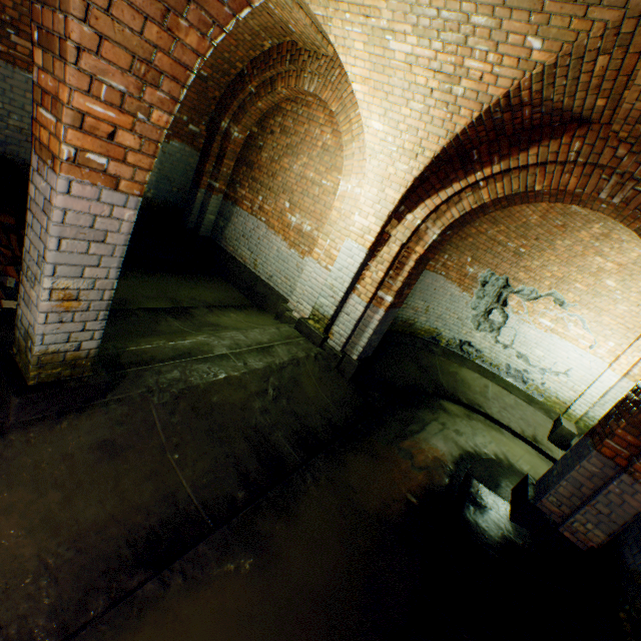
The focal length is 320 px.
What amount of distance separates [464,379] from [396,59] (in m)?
7.23

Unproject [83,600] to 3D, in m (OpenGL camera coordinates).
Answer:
(-1.46, -1.72, -1.97)

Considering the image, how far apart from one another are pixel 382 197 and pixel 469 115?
4.97ft

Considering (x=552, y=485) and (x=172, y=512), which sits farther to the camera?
(x=552, y=485)

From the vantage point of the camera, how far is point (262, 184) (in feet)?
22.9

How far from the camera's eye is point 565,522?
4.04 m

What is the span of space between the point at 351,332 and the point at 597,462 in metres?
3.63

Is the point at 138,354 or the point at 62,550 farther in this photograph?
the point at 138,354

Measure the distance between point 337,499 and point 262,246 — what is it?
17.2 feet

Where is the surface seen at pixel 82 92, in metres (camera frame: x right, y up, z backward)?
(-1.22, 1.17, -1.65)

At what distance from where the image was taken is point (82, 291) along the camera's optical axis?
2260 mm

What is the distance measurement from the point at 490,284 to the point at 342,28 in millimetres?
6307

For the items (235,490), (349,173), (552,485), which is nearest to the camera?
(235,490)

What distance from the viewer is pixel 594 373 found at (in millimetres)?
7848

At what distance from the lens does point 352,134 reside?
17.7 feet

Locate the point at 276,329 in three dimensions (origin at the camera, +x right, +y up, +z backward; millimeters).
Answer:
(-757, -148, -5570)

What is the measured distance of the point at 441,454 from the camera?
5.45 m

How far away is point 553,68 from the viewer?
2.86m

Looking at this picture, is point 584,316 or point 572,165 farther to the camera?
point 584,316

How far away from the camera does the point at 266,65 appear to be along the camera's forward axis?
6.12 meters

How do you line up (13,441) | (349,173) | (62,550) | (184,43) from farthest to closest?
(349,173) → (13,441) → (62,550) → (184,43)

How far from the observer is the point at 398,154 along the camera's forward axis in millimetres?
4461

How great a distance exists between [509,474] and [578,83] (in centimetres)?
564
